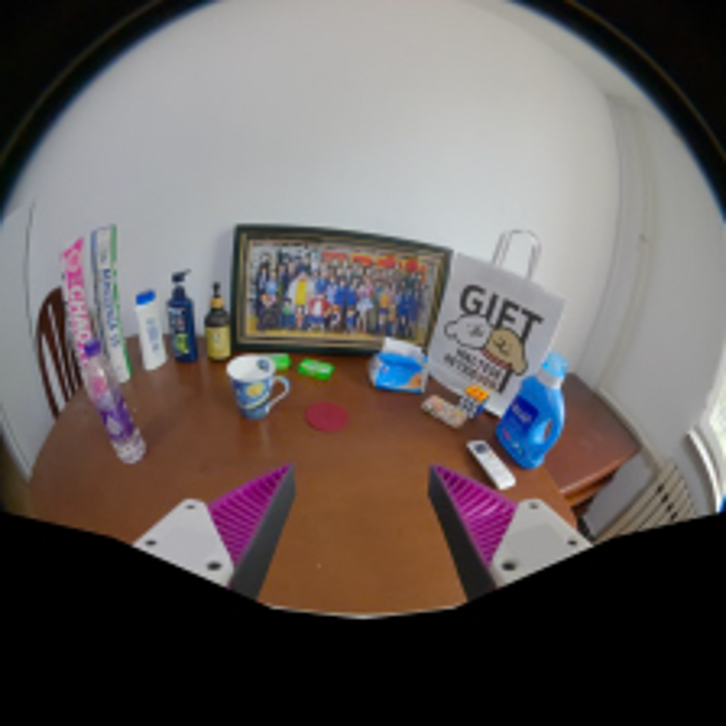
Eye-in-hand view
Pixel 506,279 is 32.8 cm above the tabletop.
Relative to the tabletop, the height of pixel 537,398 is 15.1 cm.
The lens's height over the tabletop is 39.6 cm.
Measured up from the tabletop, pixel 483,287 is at 28.9 cm.
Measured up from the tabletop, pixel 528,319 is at 26.5 cm.
